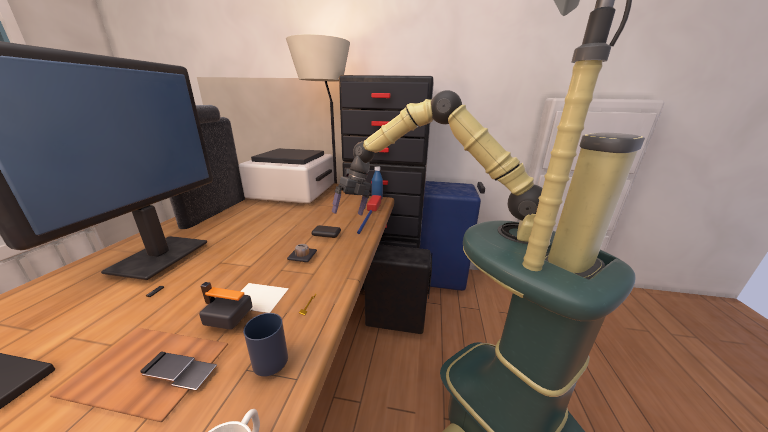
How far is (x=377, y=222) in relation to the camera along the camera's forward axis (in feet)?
4.413

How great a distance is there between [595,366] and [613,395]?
161 mm

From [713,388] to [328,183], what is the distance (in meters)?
2.345

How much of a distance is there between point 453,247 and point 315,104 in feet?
4.753

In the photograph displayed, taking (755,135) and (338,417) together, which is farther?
(755,135)

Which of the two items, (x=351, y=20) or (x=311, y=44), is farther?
(x=351, y=20)

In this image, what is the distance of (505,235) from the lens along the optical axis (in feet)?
2.819

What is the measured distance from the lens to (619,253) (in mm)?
2056

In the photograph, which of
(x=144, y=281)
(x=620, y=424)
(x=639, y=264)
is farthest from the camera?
(x=639, y=264)

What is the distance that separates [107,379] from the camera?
57.3 cm

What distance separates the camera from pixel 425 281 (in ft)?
4.917

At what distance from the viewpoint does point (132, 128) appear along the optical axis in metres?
0.841

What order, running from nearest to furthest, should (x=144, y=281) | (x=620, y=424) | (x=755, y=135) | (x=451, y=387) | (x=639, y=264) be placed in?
(x=144, y=281) < (x=451, y=387) < (x=620, y=424) < (x=755, y=135) < (x=639, y=264)

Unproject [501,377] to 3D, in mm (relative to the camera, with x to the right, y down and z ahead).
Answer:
(389, 535, 899)

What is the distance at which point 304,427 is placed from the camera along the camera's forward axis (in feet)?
1.747

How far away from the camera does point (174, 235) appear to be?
1179 millimetres

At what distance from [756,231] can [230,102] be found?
12.660ft

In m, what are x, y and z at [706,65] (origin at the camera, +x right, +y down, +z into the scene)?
(1.848, -0.862, 1.557)

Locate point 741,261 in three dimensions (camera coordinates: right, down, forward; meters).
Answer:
(2.540, 0.323, 1.930)

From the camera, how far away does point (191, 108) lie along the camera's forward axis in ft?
3.411

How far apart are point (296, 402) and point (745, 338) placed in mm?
2706

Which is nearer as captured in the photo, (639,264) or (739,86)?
(739,86)

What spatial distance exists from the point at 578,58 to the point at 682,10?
1.795 metres
